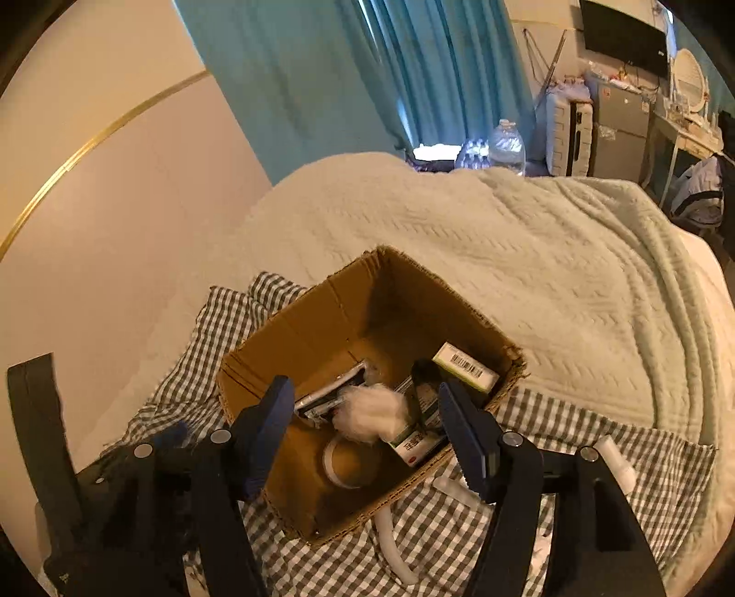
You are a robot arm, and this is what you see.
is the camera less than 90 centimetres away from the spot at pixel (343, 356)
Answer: yep
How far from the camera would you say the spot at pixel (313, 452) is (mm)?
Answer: approx. 319 millimetres
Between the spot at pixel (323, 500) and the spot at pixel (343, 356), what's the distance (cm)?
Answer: approx. 19.5 centimetres
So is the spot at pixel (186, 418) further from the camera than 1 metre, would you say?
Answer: nope
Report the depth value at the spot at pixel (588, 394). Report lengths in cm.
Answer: approx. 26.9 centimetres
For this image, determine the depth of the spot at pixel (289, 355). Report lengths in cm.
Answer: approx. 34.6 centimetres
